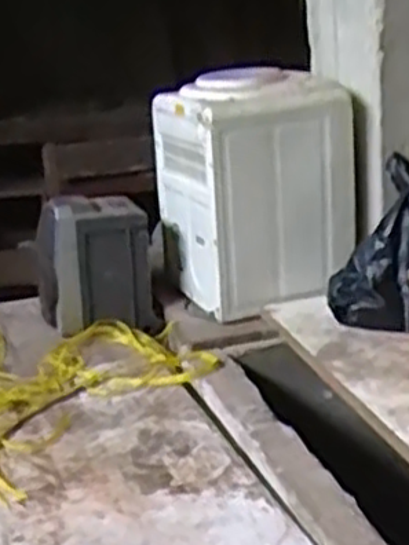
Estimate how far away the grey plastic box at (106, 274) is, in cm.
183.7
